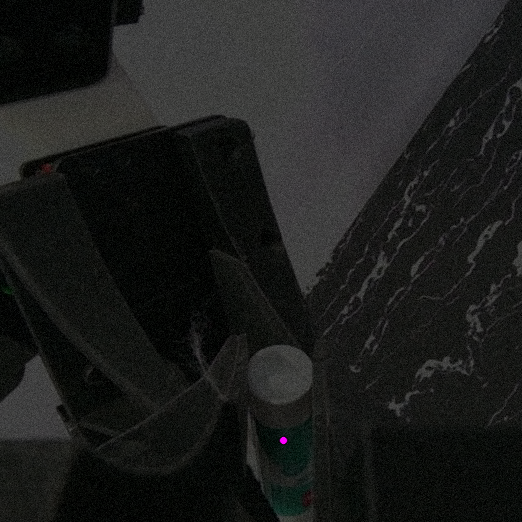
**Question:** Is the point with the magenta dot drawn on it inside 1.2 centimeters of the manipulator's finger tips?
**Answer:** No.

